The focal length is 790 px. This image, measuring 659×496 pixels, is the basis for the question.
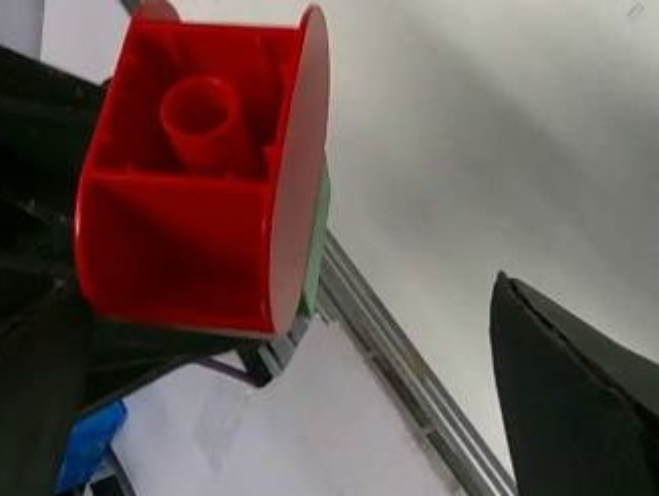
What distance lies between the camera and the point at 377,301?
433 millimetres

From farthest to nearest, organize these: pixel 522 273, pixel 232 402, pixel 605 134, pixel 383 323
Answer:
pixel 232 402 → pixel 383 323 → pixel 522 273 → pixel 605 134

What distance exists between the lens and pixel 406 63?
1.179ft

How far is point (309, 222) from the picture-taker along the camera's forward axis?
148 millimetres

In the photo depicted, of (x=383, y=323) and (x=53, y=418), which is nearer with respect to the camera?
(x=53, y=418)

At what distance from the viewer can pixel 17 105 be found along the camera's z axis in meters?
0.168

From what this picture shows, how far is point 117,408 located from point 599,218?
62.6 centimetres

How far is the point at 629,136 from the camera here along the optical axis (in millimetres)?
277

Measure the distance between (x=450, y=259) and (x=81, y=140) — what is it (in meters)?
0.225

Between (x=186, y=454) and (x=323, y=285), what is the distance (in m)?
0.305

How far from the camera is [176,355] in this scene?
0.575 ft

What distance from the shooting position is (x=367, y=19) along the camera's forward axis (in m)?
0.372

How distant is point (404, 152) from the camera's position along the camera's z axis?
0.376 metres

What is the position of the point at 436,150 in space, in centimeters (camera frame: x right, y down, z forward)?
(4.9, -4.5, 35.8)

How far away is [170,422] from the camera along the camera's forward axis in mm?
717

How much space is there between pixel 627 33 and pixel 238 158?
191mm

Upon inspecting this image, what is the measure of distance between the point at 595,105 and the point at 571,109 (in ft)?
0.036

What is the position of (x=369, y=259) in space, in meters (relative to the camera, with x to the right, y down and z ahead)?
(0.021, 0.005, 0.418)

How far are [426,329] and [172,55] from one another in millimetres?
279

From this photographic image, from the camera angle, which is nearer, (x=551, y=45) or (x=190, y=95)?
(x=190, y=95)

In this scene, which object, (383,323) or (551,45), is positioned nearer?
(551,45)

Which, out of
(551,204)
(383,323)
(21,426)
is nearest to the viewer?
(21,426)

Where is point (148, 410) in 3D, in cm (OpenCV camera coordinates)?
(-17.3, 15.4, 76.2)
